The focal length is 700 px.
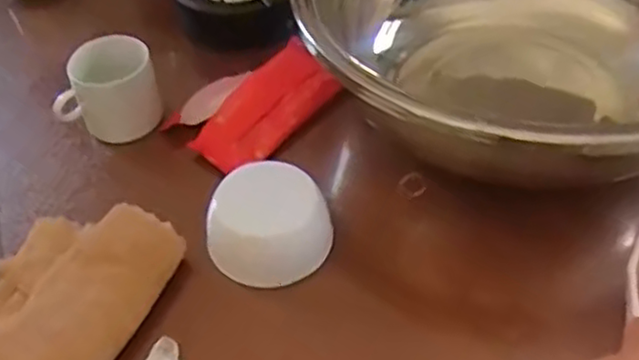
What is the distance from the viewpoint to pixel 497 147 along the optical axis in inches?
20.17

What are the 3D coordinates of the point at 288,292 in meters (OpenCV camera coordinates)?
(-0.023, 0.081, 0.502)

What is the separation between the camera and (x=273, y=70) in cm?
63.6

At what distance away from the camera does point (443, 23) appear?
2.142 feet

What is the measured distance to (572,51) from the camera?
0.643 m

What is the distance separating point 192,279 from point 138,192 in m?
0.138

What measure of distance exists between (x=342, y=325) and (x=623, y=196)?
0.811 feet

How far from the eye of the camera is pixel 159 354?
1.480 feet

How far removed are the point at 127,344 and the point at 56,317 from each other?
0.056 meters

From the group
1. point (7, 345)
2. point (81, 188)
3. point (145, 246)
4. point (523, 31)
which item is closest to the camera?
point (7, 345)

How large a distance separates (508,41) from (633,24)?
0.101 m

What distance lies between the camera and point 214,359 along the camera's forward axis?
468 mm

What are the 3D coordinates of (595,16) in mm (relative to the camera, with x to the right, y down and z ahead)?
(234, -139, 621)

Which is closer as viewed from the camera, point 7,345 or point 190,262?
point 7,345

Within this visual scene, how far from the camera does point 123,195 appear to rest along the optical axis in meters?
0.598

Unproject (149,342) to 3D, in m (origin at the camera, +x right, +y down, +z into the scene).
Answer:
(-0.114, 0.109, 0.460)

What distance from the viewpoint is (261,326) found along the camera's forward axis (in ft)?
1.601

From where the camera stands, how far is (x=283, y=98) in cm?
63.0

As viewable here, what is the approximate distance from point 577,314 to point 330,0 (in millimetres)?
312

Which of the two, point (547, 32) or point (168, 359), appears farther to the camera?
point (547, 32)

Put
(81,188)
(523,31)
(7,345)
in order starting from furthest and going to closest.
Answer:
(523,31) → (81,188) → (7,345)

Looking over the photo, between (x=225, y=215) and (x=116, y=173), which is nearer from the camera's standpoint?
(x=225, y=215)

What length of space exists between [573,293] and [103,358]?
34.7cm
